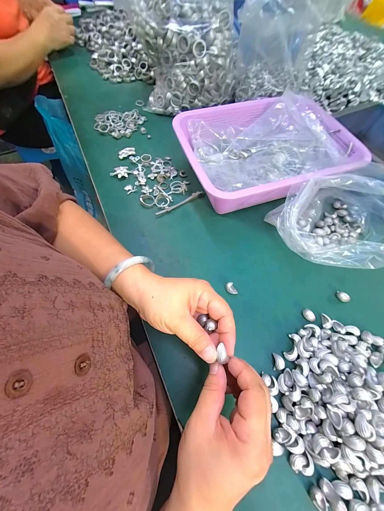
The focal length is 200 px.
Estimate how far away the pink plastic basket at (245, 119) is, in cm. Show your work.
Opposite edges: (196, 178), (353, 134)
Actual span: about 31.0 cm
Apparent span = sqrt((353 - 196)^2 + (178 - 134)^2) = 163 px
Distance from the camera = focal length * actual span / apparent span = 200 * 31.0 / 163 = 38.0 cm
